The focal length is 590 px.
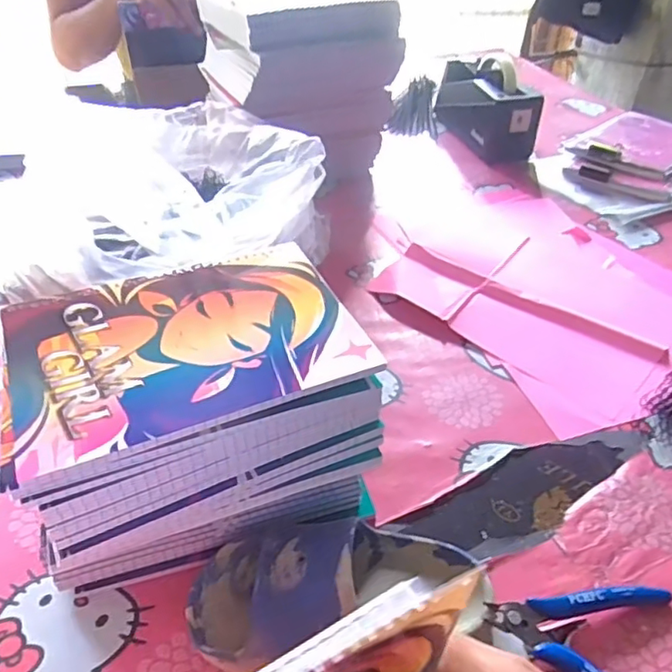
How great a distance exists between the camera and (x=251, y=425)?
1.099 ft

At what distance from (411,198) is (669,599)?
61.1 centimetres

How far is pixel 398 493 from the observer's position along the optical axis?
430 mm

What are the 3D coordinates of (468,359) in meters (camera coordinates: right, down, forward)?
(0.123, 0.022, 0.546)

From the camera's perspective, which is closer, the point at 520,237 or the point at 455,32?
the point at 520,237

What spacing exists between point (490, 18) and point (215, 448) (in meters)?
1.958

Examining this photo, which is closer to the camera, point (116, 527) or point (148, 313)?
point (116, 527)

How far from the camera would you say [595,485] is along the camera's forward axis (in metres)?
0.439

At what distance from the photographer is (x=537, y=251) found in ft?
2.207

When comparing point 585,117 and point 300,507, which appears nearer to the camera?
point 300,507

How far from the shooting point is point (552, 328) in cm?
57.2

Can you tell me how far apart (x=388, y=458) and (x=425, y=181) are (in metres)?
0.536

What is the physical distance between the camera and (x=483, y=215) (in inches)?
30.47

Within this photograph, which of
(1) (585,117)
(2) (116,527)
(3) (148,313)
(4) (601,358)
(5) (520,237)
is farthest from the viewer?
(1) (585,117)

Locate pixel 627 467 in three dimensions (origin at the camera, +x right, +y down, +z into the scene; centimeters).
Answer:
(22.5, 10.2, 44.9)

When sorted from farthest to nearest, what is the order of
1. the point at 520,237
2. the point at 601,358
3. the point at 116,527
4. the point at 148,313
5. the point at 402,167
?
1. the point at 402,167
2. the point at 520,237
3. the point at 601,358
4. the point at 148,313
5. the point at 116,527

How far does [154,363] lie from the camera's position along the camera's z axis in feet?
1.135

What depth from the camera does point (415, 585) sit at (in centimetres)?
20.3

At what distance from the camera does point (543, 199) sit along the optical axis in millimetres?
791

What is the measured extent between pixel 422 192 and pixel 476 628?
641mm

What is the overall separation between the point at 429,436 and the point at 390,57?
0.502 meters

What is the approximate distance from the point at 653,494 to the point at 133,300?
15.46 inches

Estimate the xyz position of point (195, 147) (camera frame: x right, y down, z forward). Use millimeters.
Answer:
(-155, -210, 673)
